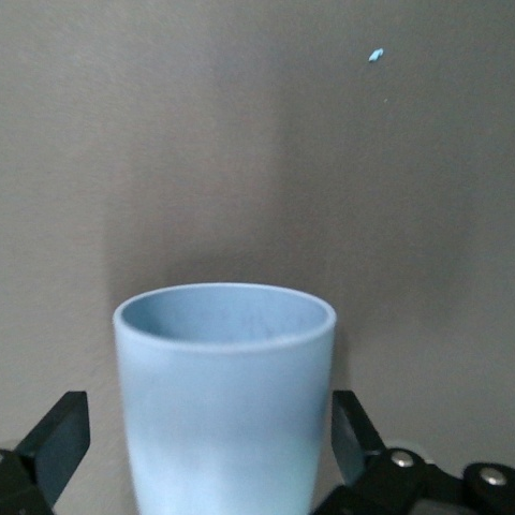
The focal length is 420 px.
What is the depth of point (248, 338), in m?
0.177
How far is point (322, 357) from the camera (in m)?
0.147
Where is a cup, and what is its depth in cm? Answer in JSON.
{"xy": [223, 362], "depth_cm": 12.0}
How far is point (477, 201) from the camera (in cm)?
19.4
